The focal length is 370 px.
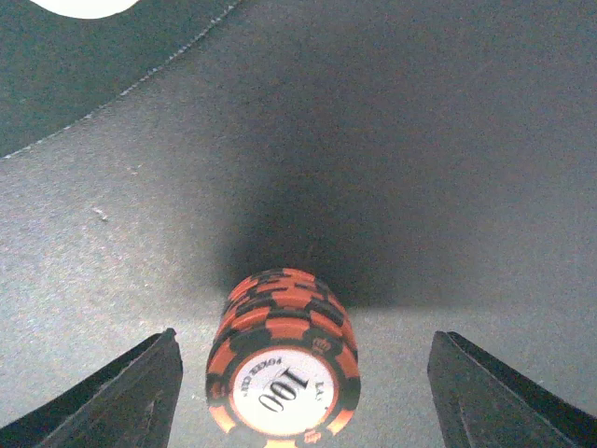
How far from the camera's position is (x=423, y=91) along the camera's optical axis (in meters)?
0.100

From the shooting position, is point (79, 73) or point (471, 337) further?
point (471, 337)

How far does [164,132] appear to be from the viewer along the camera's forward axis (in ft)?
0.335

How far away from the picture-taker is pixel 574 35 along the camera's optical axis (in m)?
0.097

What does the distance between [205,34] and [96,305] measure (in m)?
0.089

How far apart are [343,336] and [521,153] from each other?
0.074 m

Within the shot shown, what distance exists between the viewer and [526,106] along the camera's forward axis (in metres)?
0.102

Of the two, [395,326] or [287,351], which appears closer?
[287,351]

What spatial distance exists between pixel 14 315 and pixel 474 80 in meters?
0.158

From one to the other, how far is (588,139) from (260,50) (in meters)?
0.097

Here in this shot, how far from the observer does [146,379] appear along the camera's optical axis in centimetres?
7.7

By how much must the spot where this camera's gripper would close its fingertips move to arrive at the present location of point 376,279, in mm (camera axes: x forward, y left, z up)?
(20, -23, 16)

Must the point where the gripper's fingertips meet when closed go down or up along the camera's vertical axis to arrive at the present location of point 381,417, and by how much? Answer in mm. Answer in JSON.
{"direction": "down", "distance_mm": 37}

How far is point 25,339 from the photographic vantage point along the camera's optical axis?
12.0 cm

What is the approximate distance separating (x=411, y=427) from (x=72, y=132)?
14.9 centimetres

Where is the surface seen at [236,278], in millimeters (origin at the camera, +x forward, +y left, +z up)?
(115, 18, -17)

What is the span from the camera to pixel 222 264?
11.4 cm

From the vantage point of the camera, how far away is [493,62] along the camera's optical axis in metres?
0.098

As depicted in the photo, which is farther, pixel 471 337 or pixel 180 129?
pixel 471 337

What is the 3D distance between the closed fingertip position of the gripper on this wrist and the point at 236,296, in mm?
27

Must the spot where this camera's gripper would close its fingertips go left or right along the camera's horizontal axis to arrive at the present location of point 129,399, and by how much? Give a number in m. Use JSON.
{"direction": "left", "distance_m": 0.035}

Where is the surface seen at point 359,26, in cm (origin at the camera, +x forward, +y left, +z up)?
(9.5, -1.7, 5.2)

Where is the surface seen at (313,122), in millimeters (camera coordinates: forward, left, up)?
(102, -5, 29)

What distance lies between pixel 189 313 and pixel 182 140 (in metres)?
0.055

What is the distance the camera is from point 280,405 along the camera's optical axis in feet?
0.281
